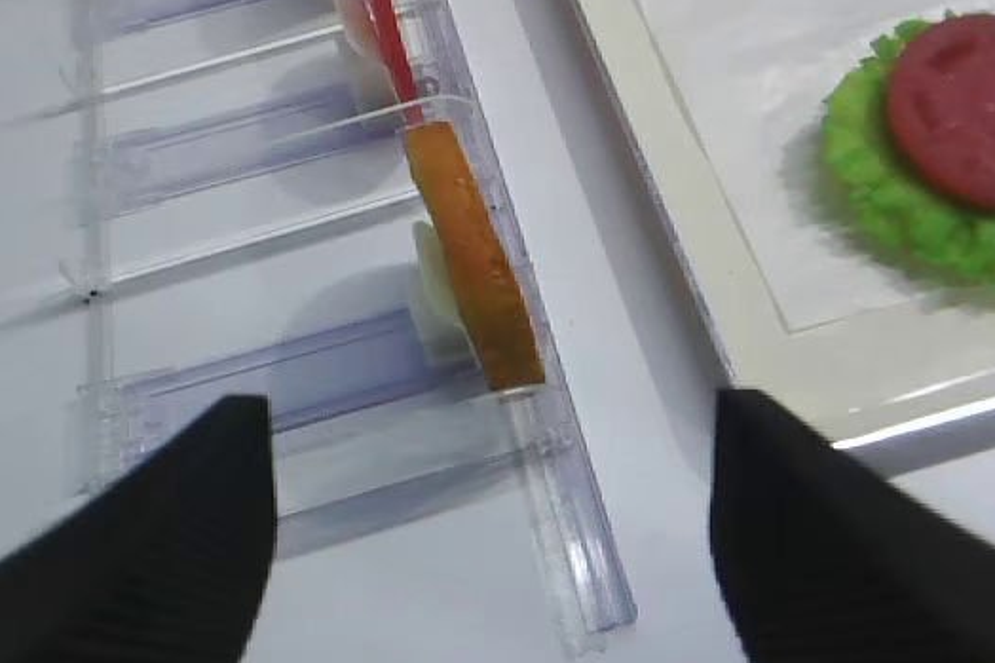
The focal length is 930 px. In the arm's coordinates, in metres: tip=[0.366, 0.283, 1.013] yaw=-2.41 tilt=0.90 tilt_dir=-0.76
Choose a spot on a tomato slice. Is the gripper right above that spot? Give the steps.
Tomato slice: pixel (988, 90)
Where the gripper would land: (551, 654)
Error right in the picture: about 0.175 m
Error up in the picture: about 0.189 m
Picture right, in the arm's axes = (cos(yaw), sin(yaw)) = (cos(-2.41), sin(-2.41)) = (-0.744, -0.668)
Picture up, in the arm's axes = (-sin(yaw), cos(yaw)) = (0.668, -0.744)
Move = error right * picture right + error up * picture up = 0.175 * (-0.744, -0.668) + 0.189 * (0.668, -0.744) = (-0.004, -0.258) m
Target = tip + move = (0.366, 0.283) + (-0.004, -0.258) = (0.362, 0.025) m
Length of the move = sqrt((-0.004)^2 + (-0.258)^2) = 0.258 m
Lined up (within 0.02 m)? 0.258 >= 0.02, so no
